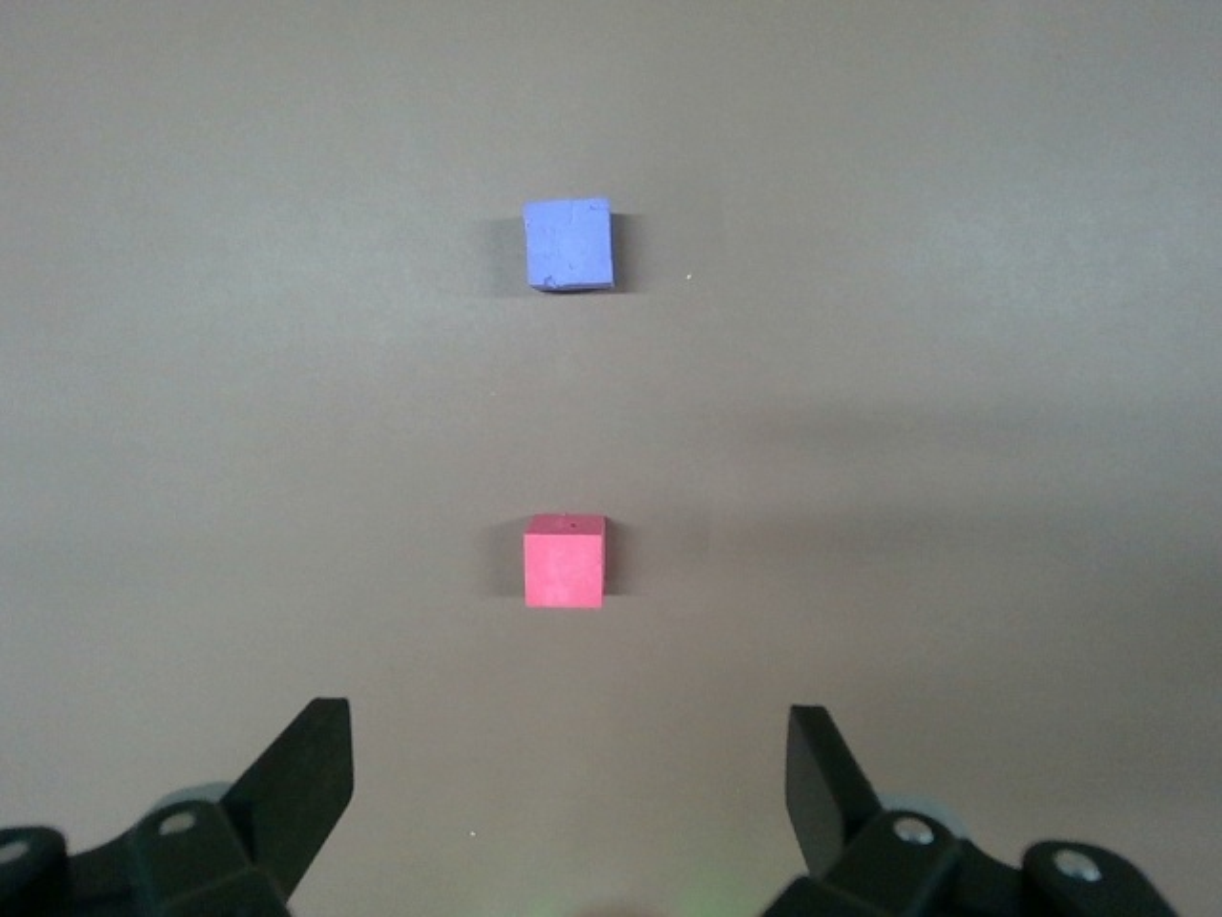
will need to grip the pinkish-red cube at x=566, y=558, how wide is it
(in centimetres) About 6.3 cm, judging by the image.
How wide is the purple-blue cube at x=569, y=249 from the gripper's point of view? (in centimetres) 6.3 cm wide.
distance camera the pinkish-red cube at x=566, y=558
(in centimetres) Estimated at 57.0 cm.
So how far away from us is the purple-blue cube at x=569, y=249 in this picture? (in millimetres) Its depth is about 529 mm.
